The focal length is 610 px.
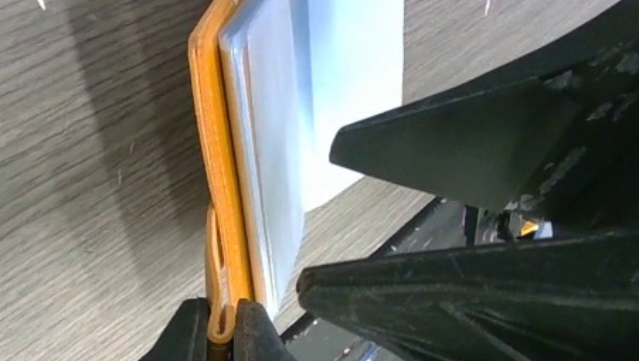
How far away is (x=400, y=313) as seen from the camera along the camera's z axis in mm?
152

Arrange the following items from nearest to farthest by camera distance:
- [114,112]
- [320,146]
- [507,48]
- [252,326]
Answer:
[252,326], [114,112], [320,146], [507,48]

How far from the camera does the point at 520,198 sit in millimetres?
208

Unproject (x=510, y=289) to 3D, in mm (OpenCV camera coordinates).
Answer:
(40, 23, 135)

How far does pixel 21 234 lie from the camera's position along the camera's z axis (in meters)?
0.157

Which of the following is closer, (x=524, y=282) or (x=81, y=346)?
(x=524, y=282)

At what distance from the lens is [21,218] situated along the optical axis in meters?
0.155

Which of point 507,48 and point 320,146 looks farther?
point 507,48

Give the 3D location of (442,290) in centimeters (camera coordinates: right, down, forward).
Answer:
(2.7, 2.5, 14.2)

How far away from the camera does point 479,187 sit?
0.673ft

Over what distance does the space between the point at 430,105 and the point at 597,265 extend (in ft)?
0.240

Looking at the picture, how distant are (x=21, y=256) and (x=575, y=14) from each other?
41.0 centimetres

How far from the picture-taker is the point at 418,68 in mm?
303

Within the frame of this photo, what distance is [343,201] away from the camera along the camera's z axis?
11.27 inches

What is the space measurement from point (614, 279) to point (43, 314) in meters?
0.146

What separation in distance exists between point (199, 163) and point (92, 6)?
65 mm

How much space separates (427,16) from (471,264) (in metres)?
0.178

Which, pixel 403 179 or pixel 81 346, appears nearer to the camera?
pixel 81 346

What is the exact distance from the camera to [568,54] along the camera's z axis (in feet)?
0.582

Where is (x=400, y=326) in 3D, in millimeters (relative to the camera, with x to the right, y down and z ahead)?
(20, 37, 156)

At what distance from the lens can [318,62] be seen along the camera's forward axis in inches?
8.94

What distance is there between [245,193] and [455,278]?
0.178 ft

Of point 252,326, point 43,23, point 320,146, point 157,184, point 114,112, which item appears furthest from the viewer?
point 320,146
